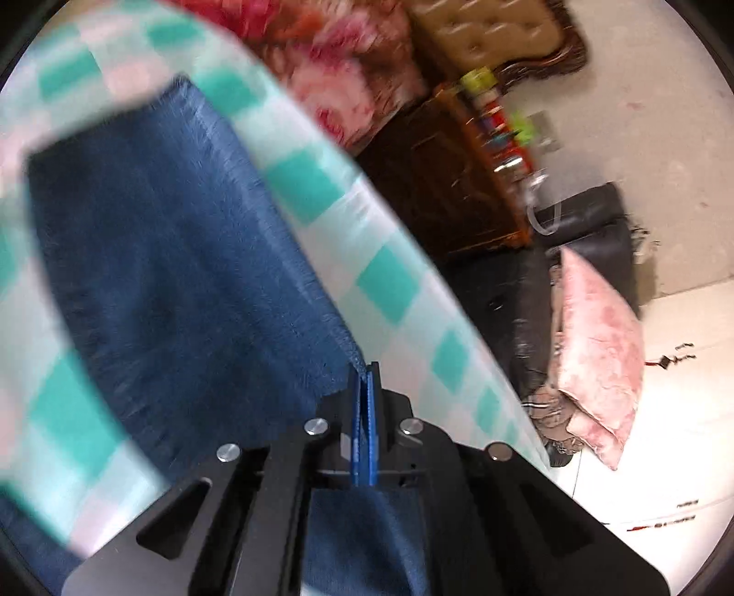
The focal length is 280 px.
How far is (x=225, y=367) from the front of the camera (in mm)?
138

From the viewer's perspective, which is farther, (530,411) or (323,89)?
(530,411)

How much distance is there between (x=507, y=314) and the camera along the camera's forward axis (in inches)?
27.06

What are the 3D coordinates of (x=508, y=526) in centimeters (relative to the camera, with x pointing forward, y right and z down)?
(4.2, 3.1, 4.9)

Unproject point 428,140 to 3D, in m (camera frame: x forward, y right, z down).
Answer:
(0.677, 0.172, -0.445)

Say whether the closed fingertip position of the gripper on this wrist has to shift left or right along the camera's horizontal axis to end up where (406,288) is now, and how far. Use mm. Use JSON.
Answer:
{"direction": "right", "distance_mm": 37}

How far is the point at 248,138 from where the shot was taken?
17.4cm

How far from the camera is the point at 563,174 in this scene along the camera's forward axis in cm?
90.2

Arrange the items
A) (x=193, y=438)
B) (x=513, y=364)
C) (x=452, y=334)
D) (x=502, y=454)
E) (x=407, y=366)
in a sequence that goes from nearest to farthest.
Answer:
(x=502, y=454), (x=193, y=438), (x=407, y=366), (x=452, y=334), (x=513, y=364)

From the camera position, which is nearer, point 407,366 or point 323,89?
point 407,366

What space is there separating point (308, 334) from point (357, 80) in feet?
2.029

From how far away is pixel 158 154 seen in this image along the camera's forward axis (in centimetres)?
12.6

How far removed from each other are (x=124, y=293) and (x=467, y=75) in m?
1.059

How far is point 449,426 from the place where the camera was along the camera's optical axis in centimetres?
26.3

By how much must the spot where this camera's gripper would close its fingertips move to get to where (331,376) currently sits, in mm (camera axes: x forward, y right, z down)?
(42, -21, 11)

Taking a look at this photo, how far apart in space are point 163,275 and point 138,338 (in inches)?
1.46

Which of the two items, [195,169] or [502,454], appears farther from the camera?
[195,169]

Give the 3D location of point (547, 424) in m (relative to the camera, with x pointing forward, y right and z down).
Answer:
(0.716, 0.583, 0.394)

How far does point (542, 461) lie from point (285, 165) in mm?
728

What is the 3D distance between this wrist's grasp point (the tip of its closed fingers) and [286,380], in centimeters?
5.7

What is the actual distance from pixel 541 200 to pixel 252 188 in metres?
1.090

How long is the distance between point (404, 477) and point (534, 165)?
117.3cm

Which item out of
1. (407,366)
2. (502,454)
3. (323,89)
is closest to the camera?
(502,454)

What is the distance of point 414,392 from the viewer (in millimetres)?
237

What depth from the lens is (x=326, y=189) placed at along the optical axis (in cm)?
21.5

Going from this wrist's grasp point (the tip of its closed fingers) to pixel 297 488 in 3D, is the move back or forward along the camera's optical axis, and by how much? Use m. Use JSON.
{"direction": "back", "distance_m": 0.077}

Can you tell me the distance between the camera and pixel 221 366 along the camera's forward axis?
0.449 feet
